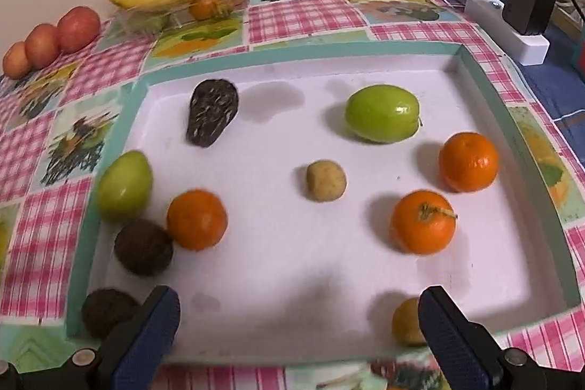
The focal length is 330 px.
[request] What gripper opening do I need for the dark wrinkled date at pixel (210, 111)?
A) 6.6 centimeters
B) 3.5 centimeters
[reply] B)
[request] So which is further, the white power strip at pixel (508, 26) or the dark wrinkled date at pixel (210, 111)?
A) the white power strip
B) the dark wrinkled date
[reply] A)
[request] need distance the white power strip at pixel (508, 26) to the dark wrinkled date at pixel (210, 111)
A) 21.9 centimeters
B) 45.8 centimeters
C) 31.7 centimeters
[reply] C)
